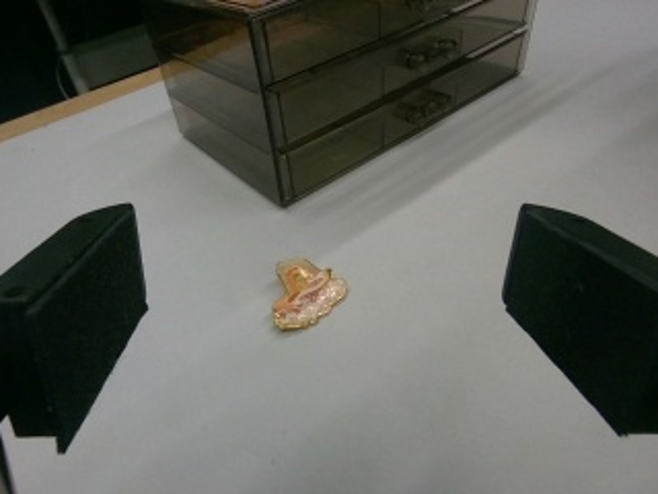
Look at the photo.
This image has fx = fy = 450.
the depth at the trinket at [309, 295] (cm)? A rough figure will do. Just the number. 20
the depth at the surface at [451, 451] (cm)? A rough figure will do. Just the number. 15
the depth at the surface at [251, 357] (cm)? A rough figure will do. Just the number. 19
the depth at the surface at [62, 27] (cm)? A rough figure will do. Just the number. 171
the depth at the surface at [216, 324] (cm)? A rough figure will do. Just the number. 20
the depth at the surface at [58, 245] (cm)? A rough figure will do. Just the number. 8
Check whether the surface at [338, 237] lies at a greater depth than the surface at [428, 355]. yes
